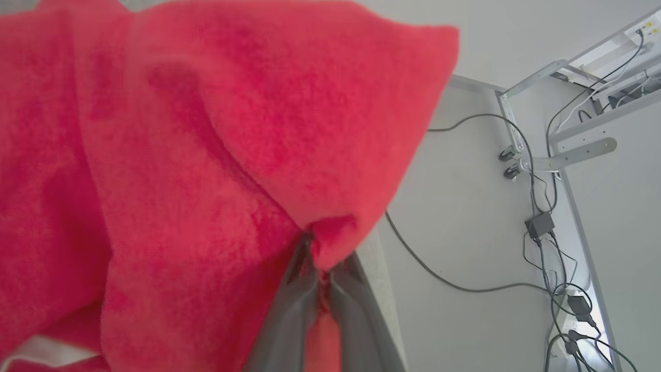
<question>How much further from the lens than the point at 430,328 is the point at 458,211?</question>
<answer>4.0 inches</answer>
<question>Is the point at 473,293 less than 12 inches from the camera? Yes or no?</question>
<answer>no</answer>
<question>Let me know the depth of the point at 501,365.</question>
<answer>23.2 inches</answer>
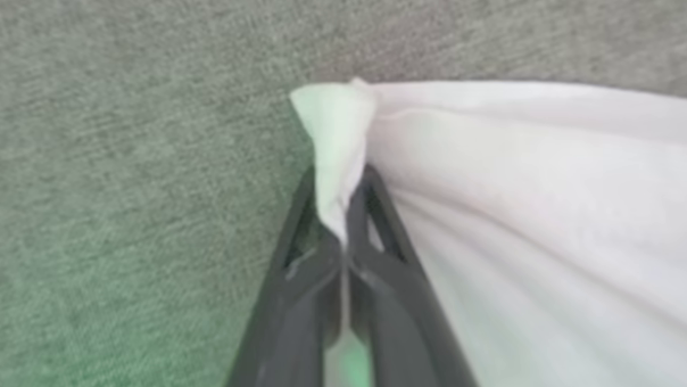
<question>Is the point at 485,194 less than 6 inches from the camera? Yes or no?</question>
<answer>yes</answer>
<question>Let me know the depth of the point at 288,30.</question>
<answer>4.2 inches</answer>
